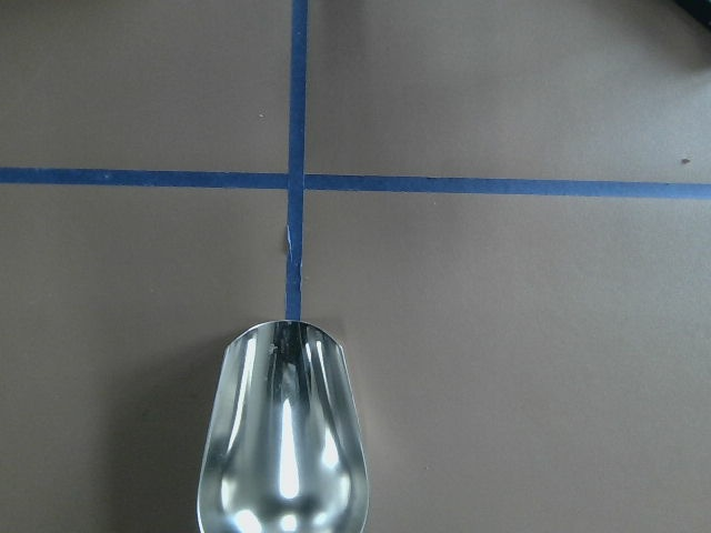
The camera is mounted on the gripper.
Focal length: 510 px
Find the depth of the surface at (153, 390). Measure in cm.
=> 32.7 centimetres
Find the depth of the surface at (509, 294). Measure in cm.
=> 33.8 centimetres
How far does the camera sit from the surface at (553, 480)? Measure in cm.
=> 34.1 centimetres
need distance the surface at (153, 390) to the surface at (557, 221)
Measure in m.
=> 0.283 metres
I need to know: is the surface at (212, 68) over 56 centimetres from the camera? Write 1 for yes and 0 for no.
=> 0
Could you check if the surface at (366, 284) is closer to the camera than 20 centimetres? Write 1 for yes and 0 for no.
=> 0
